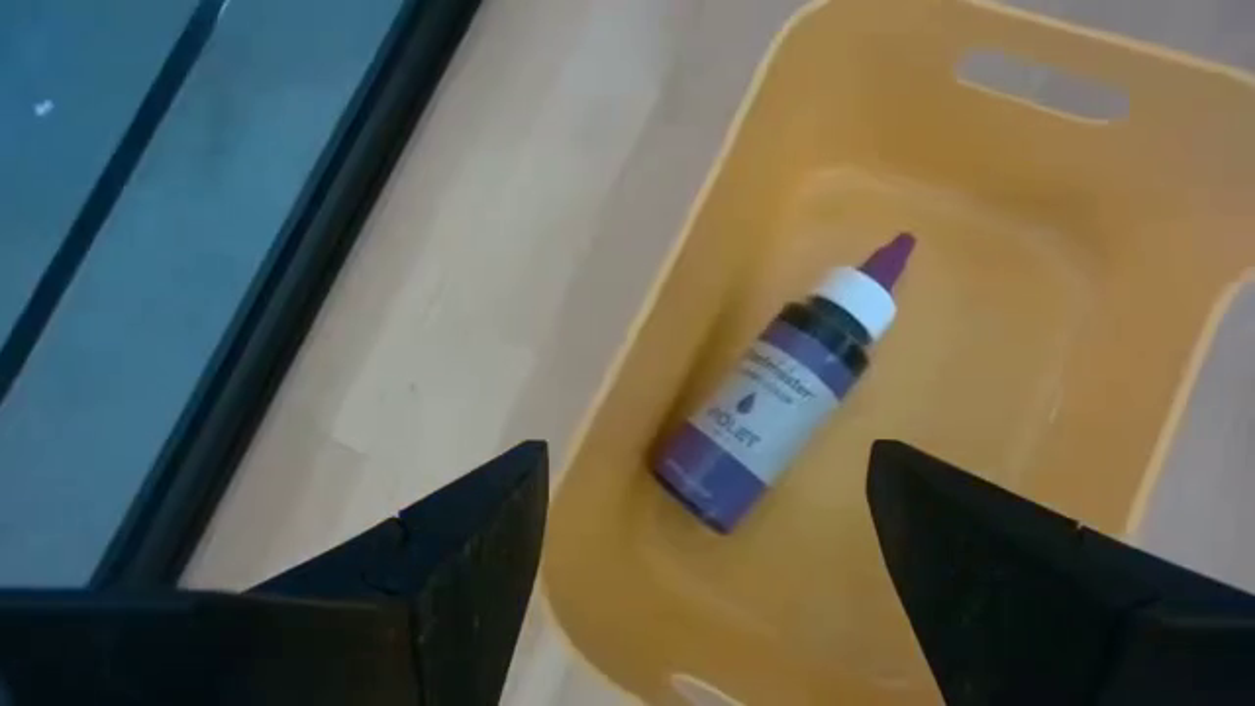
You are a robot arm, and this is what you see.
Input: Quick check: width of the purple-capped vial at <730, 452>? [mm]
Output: Approx. 32 millimetres.
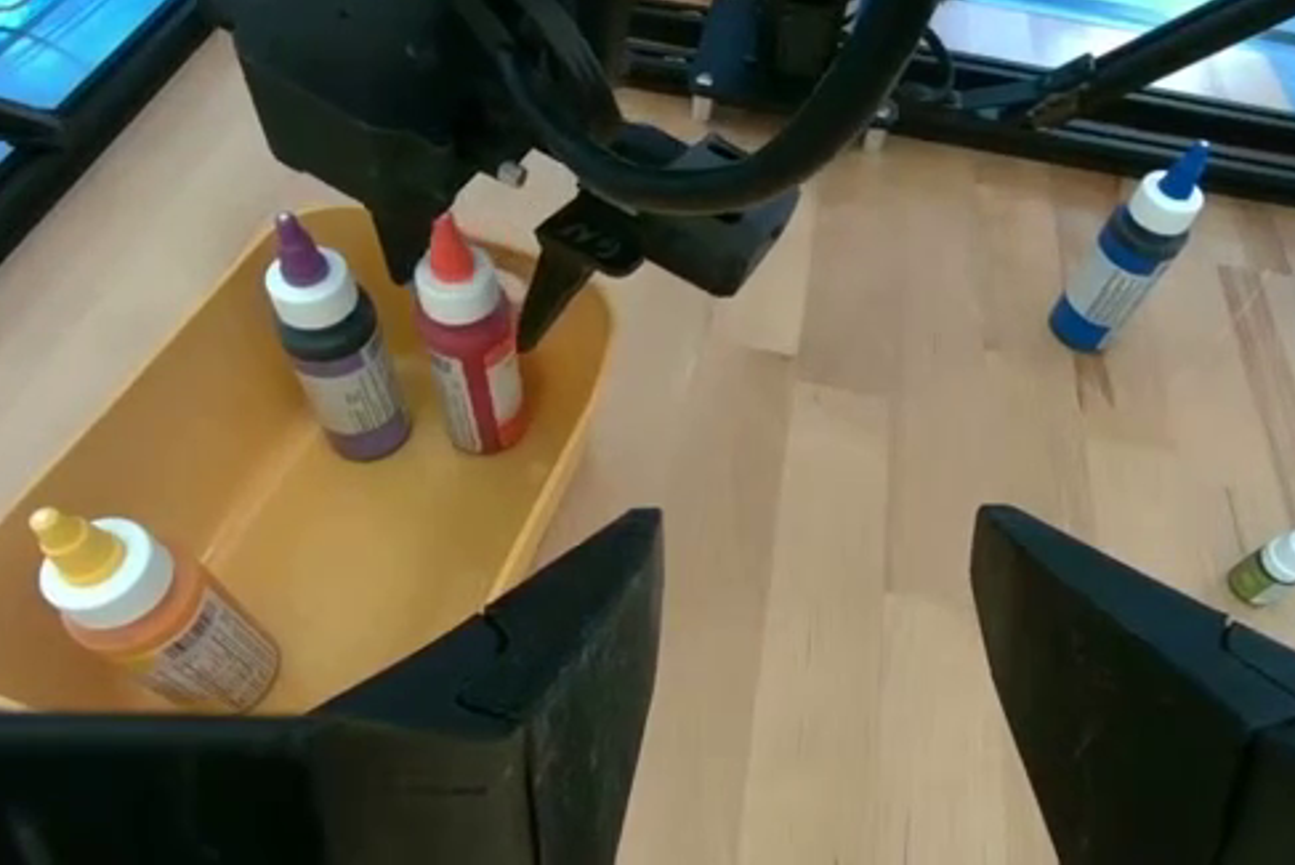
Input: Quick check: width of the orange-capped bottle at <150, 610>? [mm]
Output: Approx. 32 millimetres.
